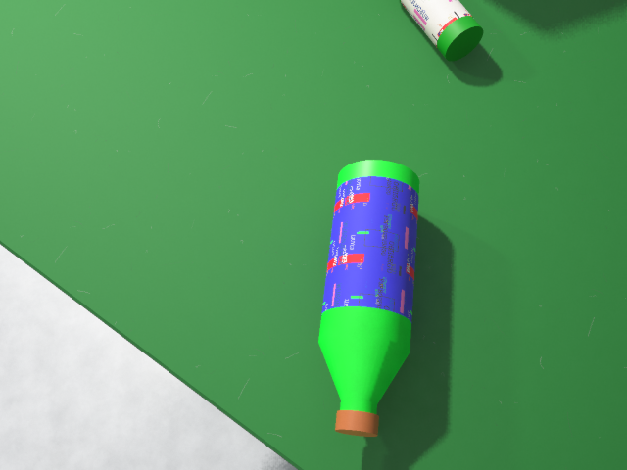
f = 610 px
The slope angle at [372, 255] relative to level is 1 degree.
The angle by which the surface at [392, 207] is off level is 19 degrees.
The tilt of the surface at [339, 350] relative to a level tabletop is 46 degrees.
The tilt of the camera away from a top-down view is 24 degrees.
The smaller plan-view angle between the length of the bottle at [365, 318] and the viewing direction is 9 degrees.
